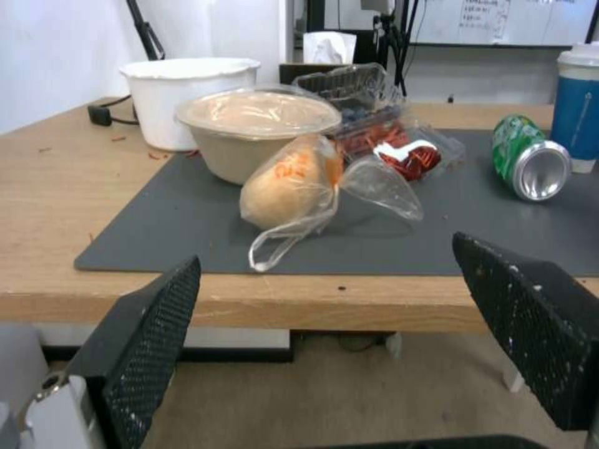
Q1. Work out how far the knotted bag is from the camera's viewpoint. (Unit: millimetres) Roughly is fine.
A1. 270

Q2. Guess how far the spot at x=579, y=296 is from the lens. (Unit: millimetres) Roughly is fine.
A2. 77

